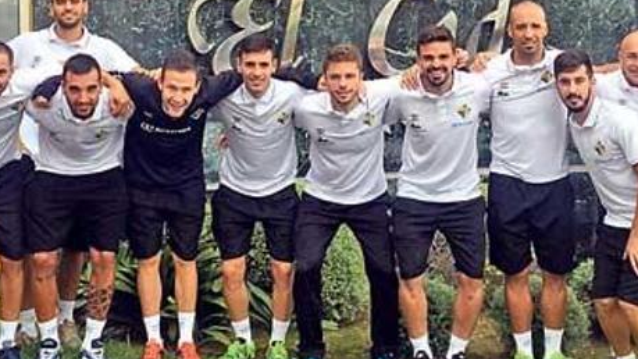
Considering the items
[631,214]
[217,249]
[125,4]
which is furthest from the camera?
[125,4]

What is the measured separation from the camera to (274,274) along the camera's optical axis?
22.0 ft

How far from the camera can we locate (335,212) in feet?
21.5

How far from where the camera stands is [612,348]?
21.4 ft

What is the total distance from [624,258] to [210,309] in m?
2.60

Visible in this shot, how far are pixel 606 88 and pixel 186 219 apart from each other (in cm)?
243

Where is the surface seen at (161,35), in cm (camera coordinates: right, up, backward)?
(-116, 106, -874)

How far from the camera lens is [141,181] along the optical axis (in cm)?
654

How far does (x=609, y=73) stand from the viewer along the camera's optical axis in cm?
671

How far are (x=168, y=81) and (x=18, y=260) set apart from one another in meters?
1.31

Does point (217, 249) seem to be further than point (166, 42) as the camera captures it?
No

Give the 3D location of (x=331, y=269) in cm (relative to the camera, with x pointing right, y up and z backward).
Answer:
(8, -59, -781)

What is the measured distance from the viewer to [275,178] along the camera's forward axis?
666 cm

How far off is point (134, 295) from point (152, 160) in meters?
1.24

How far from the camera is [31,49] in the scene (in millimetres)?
6860

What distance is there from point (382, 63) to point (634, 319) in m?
3.48

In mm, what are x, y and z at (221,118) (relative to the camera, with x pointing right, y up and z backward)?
(-548, 341, -6677)

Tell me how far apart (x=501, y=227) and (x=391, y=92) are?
3.10ft

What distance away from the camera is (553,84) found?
6377mm

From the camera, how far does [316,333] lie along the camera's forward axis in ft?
22.0

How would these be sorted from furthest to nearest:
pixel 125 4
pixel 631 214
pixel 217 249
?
pixel 125 4 > pixel 217 249 > pixel 631 214

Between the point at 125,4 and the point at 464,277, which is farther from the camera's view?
the point at 125,4

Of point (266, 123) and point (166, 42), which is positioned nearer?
point (266, 123)
